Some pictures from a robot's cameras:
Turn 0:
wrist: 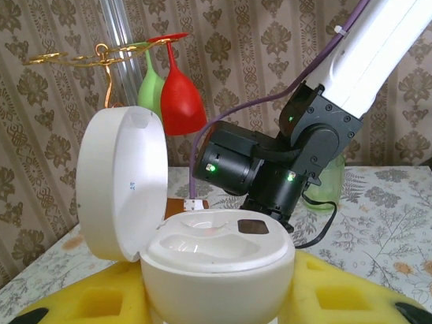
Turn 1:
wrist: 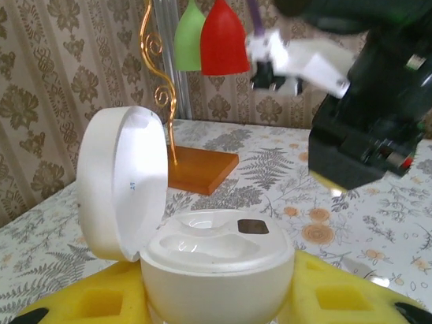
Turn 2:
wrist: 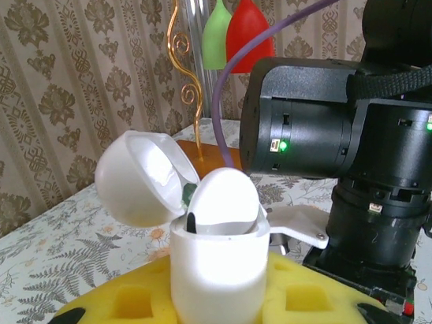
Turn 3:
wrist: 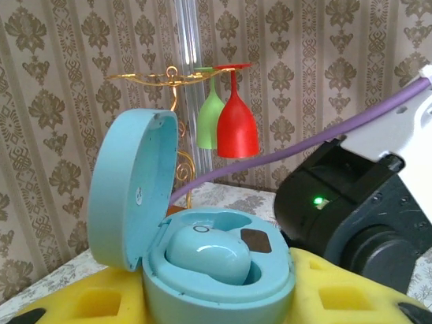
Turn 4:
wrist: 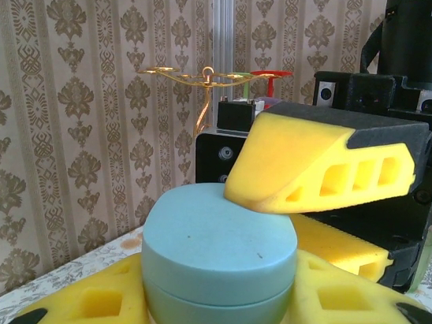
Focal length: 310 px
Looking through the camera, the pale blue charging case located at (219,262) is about 2.5 inches away.
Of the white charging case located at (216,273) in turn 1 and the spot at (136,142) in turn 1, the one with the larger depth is the spot at (136,142) in turn 1.
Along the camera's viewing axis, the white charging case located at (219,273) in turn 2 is 2.3 inches out.
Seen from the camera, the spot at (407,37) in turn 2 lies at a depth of 6.3 inches.
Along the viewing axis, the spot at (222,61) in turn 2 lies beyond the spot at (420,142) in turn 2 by 15.3 inches.
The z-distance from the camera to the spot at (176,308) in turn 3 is 2.5 inches.
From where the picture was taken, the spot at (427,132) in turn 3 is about 6.2 inches away.
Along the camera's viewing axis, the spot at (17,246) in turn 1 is 16.9 inches out.
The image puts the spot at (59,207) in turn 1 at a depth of 20.0 inches.
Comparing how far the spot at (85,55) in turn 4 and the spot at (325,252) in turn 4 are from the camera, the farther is the spot at (85,55) in turn 4.
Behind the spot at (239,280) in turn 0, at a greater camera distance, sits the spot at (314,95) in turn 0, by 9.2 inches.
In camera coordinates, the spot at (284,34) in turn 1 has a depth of 26.9 inches.
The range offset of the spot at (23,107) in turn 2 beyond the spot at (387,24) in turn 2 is 12.5 inches.
